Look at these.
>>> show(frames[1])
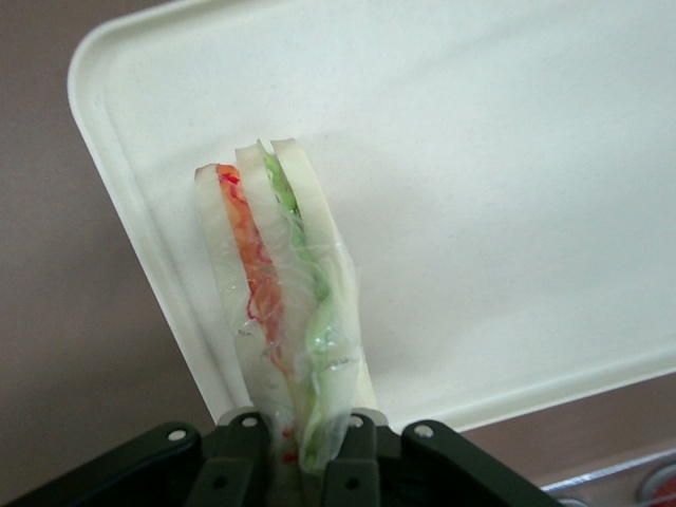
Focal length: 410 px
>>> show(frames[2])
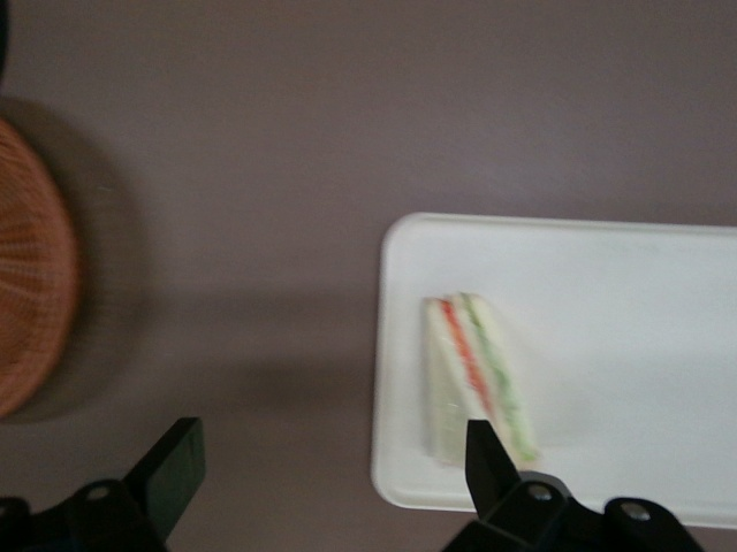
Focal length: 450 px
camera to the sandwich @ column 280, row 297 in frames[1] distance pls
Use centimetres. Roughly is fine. Looks like 13cm.
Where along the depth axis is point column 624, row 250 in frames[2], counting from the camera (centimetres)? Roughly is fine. That's 37cm.
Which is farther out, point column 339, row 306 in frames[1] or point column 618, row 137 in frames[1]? Point column 618, row 137 in frames[1] is further.
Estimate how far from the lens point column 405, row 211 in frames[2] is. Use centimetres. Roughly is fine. Point column 405, row 211 in frames[2] sits about 38cm away.
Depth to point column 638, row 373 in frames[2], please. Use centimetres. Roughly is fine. I'd say 39cm.
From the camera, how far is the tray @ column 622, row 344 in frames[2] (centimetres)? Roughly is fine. 38cm.
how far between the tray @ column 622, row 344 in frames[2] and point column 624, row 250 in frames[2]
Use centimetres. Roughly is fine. About 8cm.
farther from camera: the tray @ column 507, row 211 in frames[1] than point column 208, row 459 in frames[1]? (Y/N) Y
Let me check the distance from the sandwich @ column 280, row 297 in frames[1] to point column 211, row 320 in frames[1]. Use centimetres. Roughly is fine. 12cm or so.
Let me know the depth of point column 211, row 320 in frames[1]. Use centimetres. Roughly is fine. Roughly 23cm from the viewpoint.
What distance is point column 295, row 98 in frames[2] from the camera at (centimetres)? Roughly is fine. I'd say 37cm.
